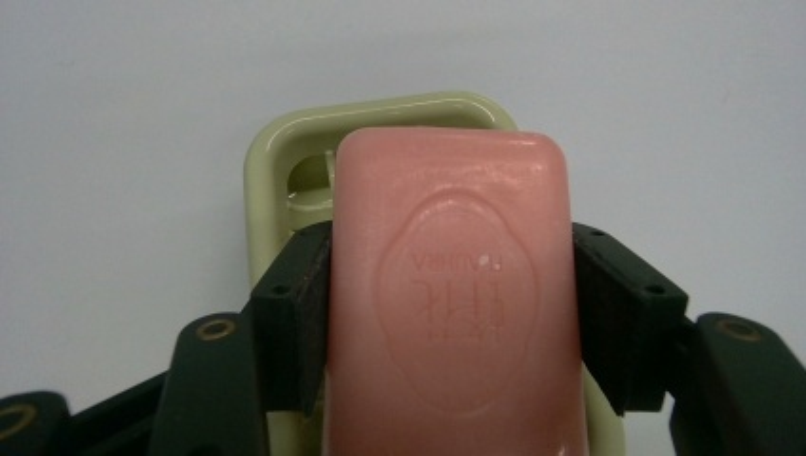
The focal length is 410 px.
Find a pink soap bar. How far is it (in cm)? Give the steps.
Location: (455, 361)
Edge pixels: (331, 291), (573, 291)
Size in pixels = 573 - 331 = 242 px
Real size ~ 4.5 cm
Distance = focal length * real size / size in pixels = 410 * 4.5 / 242 = 7.6 cm
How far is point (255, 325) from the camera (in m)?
0.066
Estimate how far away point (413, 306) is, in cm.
7.1
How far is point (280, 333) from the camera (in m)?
0.066
